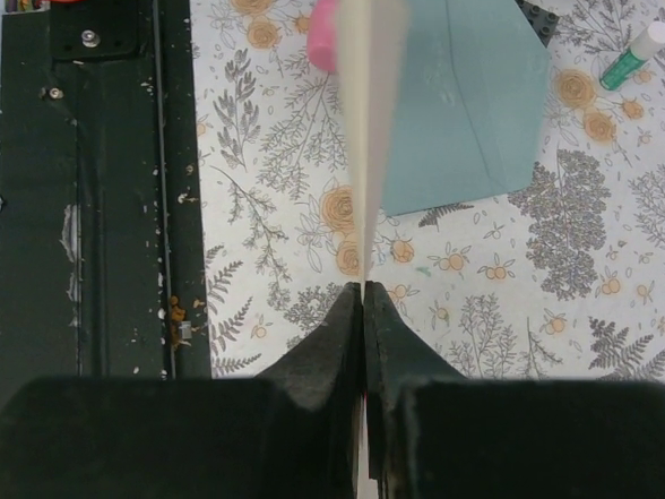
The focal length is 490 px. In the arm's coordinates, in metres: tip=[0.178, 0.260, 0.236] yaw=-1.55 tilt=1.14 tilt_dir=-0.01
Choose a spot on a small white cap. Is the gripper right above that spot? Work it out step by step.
Small white cap: at (653, 37)
Spot straight below the gripper: (344, 336)
Gap right in the image ≈ 0.228 m
Gap up in the image ≈ 0.215 m
Image right, in the arm's axes = (cos(yaw), sin(yaw)) = (cos(-1.55), sin(-1.55)) = (0.021, -1.000)
Image up, in the arm's axes = (-sin(yaw), cos(yaw)) = (1.000, 0.021)
Move = gap right × image right + gap up × image up = 0.228 × (0.021, -1.000) + 0.215 × (1.000, 0.021) = (0.220, -0.223) m
New position = tip + move = (0.178, 0.260) + (0.220, -0.223) = (0.398, 0.037) m
Distance to move = √(0.220² + (-0.223)²) = 0.313 m
Lined up (within 0.02 m)? 0.313 ≥ 0.02, so no
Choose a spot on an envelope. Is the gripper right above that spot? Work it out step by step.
Envelope: at (473, 85)
Spot straight below the gripper: (344, 336)
Gap right in the image ≈ 0.104 m
Gap up in the image ≈ 0.205 m
Image right, in the arm's axes = (cos(yaw), sin(yaw)) = (cos(-1.55), sin(-1.55)) = (0.021, -1.000)
Image up, in the arm's axes = (-sin(yaw), cos(yaw)) = (1.000, 0.021)
Move = gap right × image right + gap up × image up = 0.104 × (0.021, -1.000) + 0.205 × (1.000, 0.021) = (0.207, -0.100) m
New position = tip + move = (0.178, 0.260) + (0.207, -0.100) = (0.385, 0.160) m
Distance to move = √(0.207² + (-0.100)²) = 0.230 m
Lined up (within 0.02 m)? 0.230 ≥ 0.02, so no
